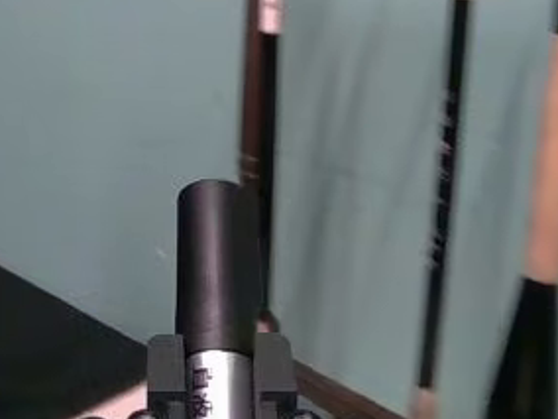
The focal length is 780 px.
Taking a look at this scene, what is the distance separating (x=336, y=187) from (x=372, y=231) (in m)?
0.033

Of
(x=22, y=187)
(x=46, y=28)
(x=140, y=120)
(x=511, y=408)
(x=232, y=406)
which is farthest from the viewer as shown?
(x=22, y=187)

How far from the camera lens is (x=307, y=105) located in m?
0.478

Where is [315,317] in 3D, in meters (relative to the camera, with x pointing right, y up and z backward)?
(0.022, -0.068, -0.513)

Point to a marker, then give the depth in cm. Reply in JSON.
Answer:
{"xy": [219, 250], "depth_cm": 17.0}

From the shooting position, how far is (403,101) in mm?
438

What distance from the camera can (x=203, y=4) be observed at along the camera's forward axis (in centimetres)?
51.4

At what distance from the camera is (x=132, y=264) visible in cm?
61.7

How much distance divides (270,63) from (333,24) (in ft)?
0.424

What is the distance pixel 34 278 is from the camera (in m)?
0.711

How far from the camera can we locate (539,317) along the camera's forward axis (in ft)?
0.916

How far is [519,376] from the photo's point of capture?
0.287 m

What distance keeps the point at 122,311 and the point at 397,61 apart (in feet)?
1.063

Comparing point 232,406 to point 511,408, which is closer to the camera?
point 232,406

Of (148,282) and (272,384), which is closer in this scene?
(272,384)

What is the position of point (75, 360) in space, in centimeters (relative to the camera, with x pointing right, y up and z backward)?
(-15.3, -11.3, -58.3)

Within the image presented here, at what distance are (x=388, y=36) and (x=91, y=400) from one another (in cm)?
31.4

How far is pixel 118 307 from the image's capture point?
638mm
